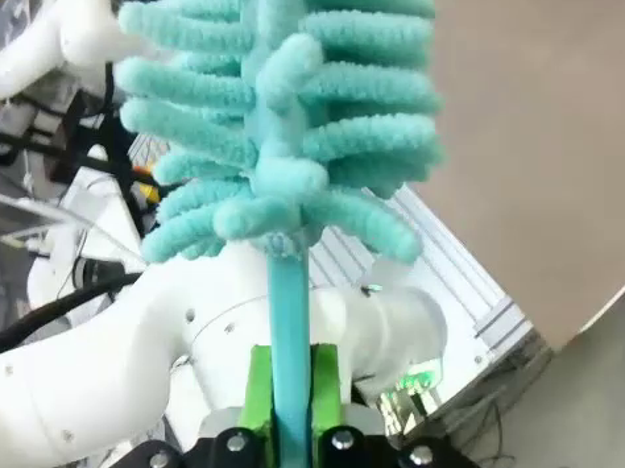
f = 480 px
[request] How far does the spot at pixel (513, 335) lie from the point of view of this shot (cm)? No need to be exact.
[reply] 61 cm
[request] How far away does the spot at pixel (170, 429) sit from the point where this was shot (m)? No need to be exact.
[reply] 0.84 m
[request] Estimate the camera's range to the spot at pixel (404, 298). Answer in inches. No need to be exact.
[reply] 26 in
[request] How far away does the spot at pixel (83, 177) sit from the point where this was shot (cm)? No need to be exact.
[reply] 123 cm
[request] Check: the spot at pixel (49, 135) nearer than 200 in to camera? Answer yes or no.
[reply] yes
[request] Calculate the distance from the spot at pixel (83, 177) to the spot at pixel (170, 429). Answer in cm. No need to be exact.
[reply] 76 cm
